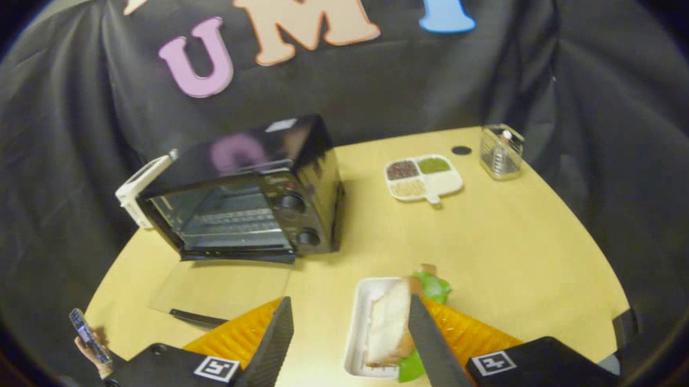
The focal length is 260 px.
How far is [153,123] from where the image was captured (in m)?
0.791

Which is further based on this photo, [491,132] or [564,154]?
[564,154]

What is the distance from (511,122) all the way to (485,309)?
68.2cm

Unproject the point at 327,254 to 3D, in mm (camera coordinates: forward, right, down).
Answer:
(428, -29, 118)

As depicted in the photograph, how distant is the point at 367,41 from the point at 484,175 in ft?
1.626

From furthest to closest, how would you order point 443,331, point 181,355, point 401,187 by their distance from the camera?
point 401,187 > point 443,331 > point 181,355

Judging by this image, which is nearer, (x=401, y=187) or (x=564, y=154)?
(x=401, y=187)

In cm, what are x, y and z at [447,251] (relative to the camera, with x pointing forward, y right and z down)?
(37.1, 15.9, 10.2)

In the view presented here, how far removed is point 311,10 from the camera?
20.55 inches

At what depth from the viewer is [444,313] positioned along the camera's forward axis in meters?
0.112

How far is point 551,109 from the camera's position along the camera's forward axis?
1.971ft

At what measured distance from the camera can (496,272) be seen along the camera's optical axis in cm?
31.2

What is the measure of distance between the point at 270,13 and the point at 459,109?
2.093 ft

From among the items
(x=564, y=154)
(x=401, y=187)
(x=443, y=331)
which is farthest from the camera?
(x=564, y=154)

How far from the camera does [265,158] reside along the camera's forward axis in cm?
34.3

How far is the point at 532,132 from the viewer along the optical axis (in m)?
0.672

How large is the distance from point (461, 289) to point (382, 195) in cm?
28.0

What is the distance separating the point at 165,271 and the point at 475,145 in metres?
0.857

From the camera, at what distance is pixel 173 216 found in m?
0.425

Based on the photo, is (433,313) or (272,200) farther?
(272,200)

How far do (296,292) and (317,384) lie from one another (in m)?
0.171

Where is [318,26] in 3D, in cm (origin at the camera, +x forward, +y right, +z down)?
(55.7, -7.5, -52.0)

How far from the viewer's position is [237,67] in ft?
2.147
